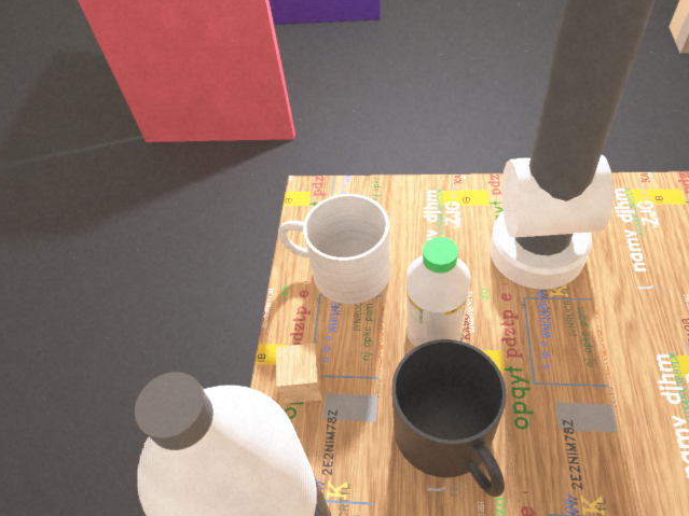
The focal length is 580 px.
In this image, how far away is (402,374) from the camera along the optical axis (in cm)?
50.4

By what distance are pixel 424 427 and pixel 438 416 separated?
0.057ft

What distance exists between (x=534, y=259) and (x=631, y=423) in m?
0.182

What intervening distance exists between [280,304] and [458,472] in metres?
0.259

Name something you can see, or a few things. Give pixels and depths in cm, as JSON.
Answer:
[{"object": "mug", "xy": [450, 408], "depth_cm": 55.0}, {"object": "bottle", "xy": [437, 293], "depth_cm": 51.2}, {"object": "block", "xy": [299, 373], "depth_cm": 54.5}]

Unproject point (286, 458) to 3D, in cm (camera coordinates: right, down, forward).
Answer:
(-3.0, 10.4, 29.7)

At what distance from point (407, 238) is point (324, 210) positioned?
0.114 m

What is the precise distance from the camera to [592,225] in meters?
0.558

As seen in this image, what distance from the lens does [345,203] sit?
0.631 meters

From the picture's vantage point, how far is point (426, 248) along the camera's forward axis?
502mm

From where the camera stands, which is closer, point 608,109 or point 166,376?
point 166,376

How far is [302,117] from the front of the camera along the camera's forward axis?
7.176ft

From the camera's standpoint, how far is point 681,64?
2.176 meters

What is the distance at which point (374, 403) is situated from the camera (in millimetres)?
564

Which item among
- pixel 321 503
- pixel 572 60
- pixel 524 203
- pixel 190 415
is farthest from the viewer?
pixel 524 203

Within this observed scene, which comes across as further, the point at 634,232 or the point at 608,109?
the point at 634,232

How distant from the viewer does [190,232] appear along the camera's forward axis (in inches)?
74.65

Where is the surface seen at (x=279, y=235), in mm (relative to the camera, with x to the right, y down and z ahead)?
(-71, -25, 636)
